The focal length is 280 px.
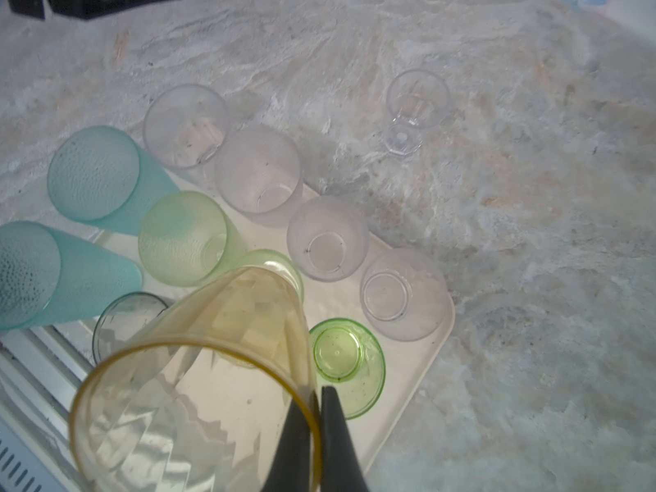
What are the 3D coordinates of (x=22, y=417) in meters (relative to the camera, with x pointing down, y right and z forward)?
(0.178, -0.337, 0.286)

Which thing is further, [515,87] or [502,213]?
[515,87]

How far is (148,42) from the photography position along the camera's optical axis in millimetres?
380

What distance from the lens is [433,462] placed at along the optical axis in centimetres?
28.8

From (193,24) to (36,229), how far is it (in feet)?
1.11

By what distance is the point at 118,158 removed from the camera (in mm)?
220

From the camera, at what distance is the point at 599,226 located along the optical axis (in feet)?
1.10

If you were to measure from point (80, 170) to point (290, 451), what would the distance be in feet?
0.88

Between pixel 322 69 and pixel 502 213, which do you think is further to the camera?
pixel 322 69

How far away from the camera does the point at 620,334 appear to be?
1.032 feet

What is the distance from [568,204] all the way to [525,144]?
8.3 cm

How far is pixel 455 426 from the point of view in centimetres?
29.5

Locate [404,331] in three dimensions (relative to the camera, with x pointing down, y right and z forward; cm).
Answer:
(8.8, 8.3, 30.8)

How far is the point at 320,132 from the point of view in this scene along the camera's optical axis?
14.01 inches

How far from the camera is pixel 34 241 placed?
206 millimetres

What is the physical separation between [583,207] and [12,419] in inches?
26.98

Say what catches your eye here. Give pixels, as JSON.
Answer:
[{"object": "amber tumbler", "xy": [204, 340]}]
